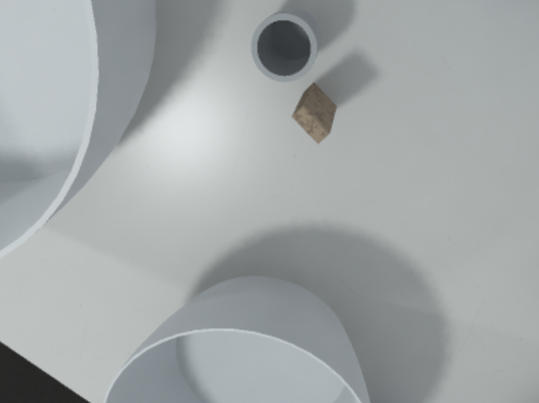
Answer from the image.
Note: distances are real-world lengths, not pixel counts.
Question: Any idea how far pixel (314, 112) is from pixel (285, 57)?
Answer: Roughly 5 centimeters

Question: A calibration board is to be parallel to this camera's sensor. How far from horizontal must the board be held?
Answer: Roughly 22°

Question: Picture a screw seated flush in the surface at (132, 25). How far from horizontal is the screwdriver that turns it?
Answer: Roughly 3°

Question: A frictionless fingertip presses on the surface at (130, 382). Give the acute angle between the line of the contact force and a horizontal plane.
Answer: Roughly 9°

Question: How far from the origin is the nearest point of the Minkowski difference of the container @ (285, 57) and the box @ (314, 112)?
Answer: Roughly 1 centimeter

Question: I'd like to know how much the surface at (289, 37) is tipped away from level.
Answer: Roughly 0°

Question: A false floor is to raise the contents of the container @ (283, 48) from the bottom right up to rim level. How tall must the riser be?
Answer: Roughly 4 centimeters

